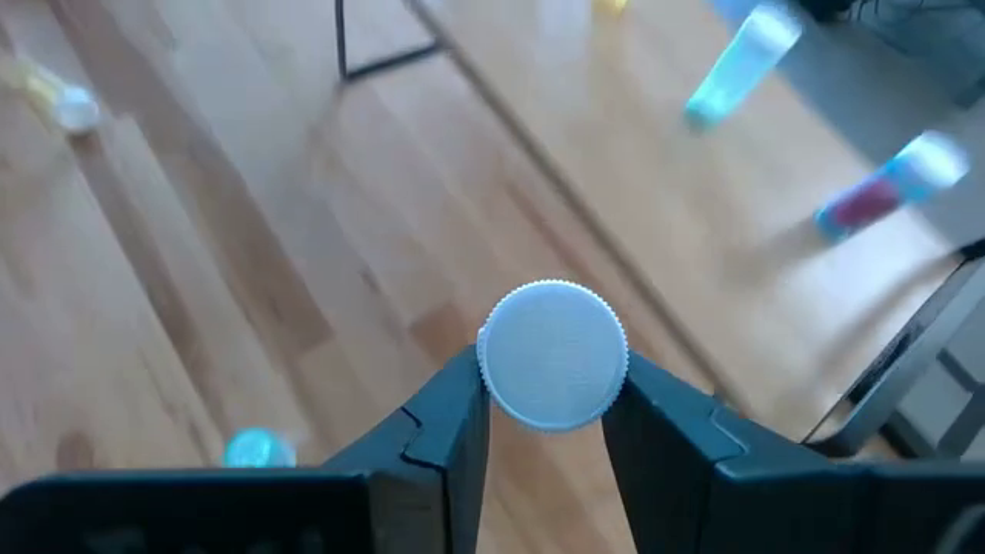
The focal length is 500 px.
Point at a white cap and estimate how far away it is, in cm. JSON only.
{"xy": [551, 348], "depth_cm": 8.7}
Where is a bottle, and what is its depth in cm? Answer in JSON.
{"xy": [928, 166], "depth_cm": 23.1}
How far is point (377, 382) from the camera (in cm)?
33.7
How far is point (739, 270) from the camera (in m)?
0.258
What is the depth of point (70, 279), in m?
0.316
